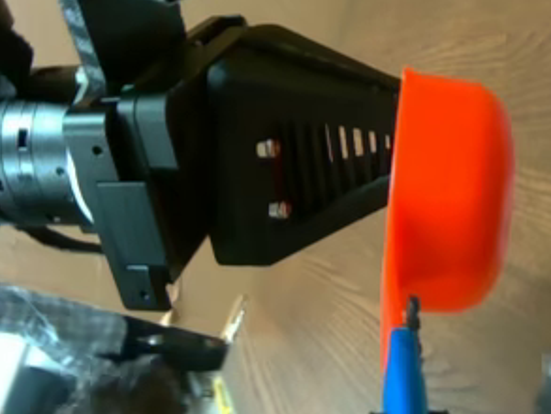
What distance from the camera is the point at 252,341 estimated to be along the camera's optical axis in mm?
914

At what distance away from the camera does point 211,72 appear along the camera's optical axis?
6.70 inches

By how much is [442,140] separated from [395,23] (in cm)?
68.6

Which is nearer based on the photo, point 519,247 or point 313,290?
point 519,247

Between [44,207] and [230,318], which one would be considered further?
[230,318]

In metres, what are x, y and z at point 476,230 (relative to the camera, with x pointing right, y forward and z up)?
(0.047, 0.140, -0.006)

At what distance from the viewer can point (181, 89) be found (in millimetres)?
161

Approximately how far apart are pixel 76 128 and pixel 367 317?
1.623 ft

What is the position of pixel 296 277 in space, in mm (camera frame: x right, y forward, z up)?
(30, 831, -94)

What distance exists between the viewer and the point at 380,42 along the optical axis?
806mm

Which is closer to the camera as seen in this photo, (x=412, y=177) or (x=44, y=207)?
(x=412, y=177)

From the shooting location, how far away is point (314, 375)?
68.8 cm

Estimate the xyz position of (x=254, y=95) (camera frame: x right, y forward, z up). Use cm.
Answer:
(-0.5, 17.0, 3.1)

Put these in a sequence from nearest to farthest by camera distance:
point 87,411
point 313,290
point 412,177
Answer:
point 87,411, point 412,177, point 313,290

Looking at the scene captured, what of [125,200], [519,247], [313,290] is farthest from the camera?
[313,290]

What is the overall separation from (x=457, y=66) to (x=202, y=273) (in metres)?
0.54

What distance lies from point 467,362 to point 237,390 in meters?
0.52

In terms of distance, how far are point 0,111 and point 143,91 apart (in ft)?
0.22

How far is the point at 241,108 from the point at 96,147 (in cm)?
3.9

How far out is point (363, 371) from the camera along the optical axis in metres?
0.59

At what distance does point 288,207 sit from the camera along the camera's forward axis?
189 millimetres

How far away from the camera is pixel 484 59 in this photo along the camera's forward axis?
21.80 inches

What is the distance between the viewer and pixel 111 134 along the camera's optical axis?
0.16 meters
